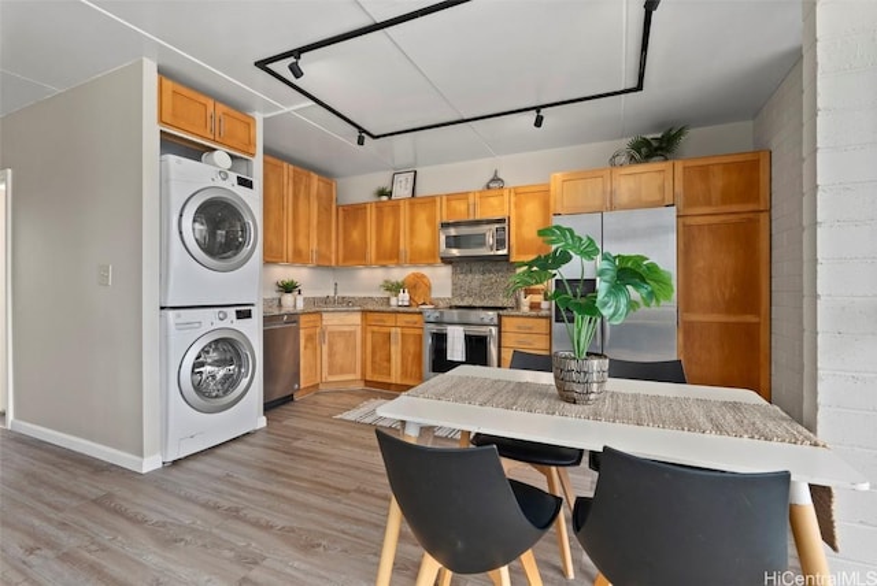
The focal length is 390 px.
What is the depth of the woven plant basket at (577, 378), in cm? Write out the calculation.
Edges: (552, 372), (608, 372)
True size ≈ 19.5 cm
Size in the image = 608 − 552 = 56 px
Distance from the camera = focal length × true size ÷ size in the image = 390 × 19.5 ÷ 56 = 135.8 cm
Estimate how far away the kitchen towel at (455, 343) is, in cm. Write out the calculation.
Edges: (455, 325), (456, 361)
True size ≈ 36.5 cm
Size in the image = √((456 − 455)² + (361 − 325)²) = 36 px
Distance from the camera = focal length × true size ÷ size in the image = 390 × 36.5 ÷ 36 = 395.4 cm
